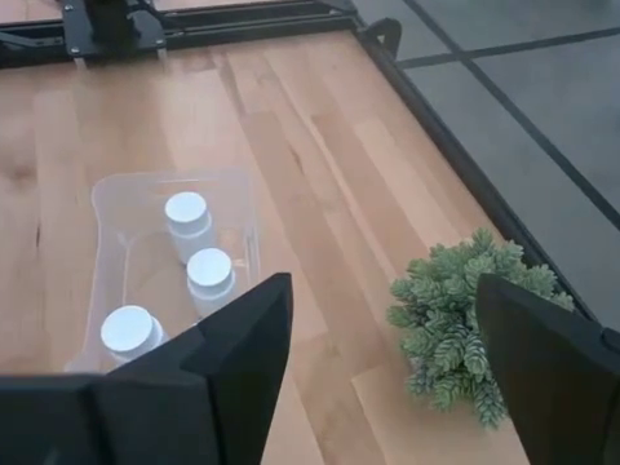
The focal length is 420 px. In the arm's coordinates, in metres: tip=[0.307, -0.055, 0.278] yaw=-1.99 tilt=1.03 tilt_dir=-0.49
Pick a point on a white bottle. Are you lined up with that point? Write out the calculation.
White bottle: pixel (186, 213)
Spot straight below the gripper: below the picture
Error right in the picture ≈ -0.129 m
Error up in the picture ≈ 0.190 m
Picture right, in the arm's axes = (cos(yaw), sin(yaw)) = (cos(-1.99), sin(-1.99)) = (-0.407, -0.913)
Picture up, in the arm's axes = (-sin(yaw), cos(yaw)) = (0.913, -0.407)
Move = error right × picture right + error up × picture up = -0.129 × (-0.407, -0.913) + 0.190 × (0.913, -0.407) = (0.226, 0.040) m
New position = tip + move = (0.307, -0.055) + (0.226, 0.040) = (0.533, -0.015) m
Length of the move = √(0.226² + 0.040²) = 0.230 m
Lined up (within 0.02 m)? 0.230 ≥ 0.02, so no
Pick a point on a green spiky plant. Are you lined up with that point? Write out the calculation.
Green spiky plant: pixel (434, 311)
Spot straight below the gripper: below the picture
Error right in the picture ≈ 0.079 m
Error up in the picture ≈ 0.095 m
Picture right, in the arm's axes = (cos(yaw), sin(yaw)) = (cos(-1.99), sin(-1.99)) = (-0.407, -0.913)
Picture up, in the arm's axes = (-sin(yaw), cos(yaw)) = (0.913, -0.407)
Move = error right × picture right + error up × picture up = 0.079 × (-0.407, -0.913) + 0.095 × (0.913, -0.407) = (0.055, -0.111) m
New position = tip + move = (0.307, -0.055) + (0.055, -0.111) = (0.362, -0.166) m
Length of the move = √(0.055² + (-0.111)²) = 0.124 m
Lined up (within 0.02 m)? 0.124 ≥ 0.02, so no
